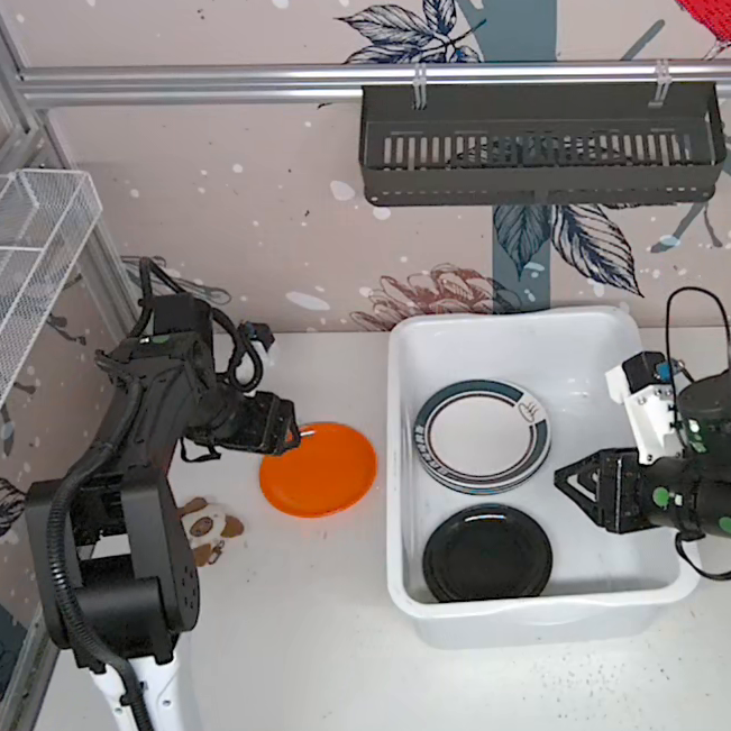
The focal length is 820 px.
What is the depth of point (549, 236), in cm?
115.4
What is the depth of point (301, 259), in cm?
117.4
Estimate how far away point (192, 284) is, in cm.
121.3
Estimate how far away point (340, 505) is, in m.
1.012
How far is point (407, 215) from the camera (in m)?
1.125
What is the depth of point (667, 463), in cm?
66.2
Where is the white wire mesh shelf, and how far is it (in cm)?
(26, 226), 92.6 cm
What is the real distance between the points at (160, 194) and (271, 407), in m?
0.388
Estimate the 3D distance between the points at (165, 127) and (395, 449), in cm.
50.6
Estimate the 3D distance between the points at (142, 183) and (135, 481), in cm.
65.3
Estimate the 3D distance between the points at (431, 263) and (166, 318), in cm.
44.7
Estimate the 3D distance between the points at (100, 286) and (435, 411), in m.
0.522
